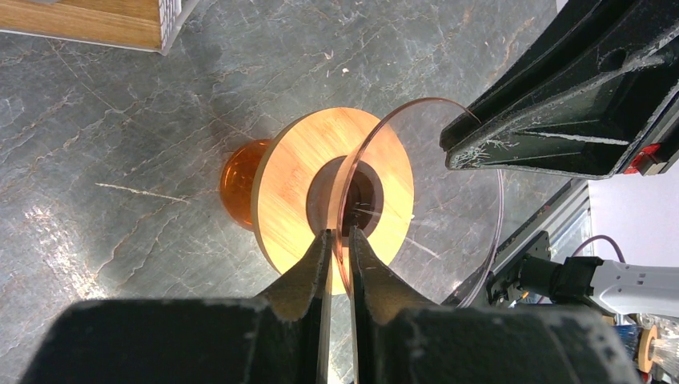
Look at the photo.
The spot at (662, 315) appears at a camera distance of 43.6 centimetres.
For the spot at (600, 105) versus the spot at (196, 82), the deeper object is the spot at (196, 82).
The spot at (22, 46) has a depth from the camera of 22.9 centimetres.
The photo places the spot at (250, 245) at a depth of 33.5 centimetres.
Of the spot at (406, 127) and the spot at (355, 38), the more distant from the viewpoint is the spot at (355, 38).
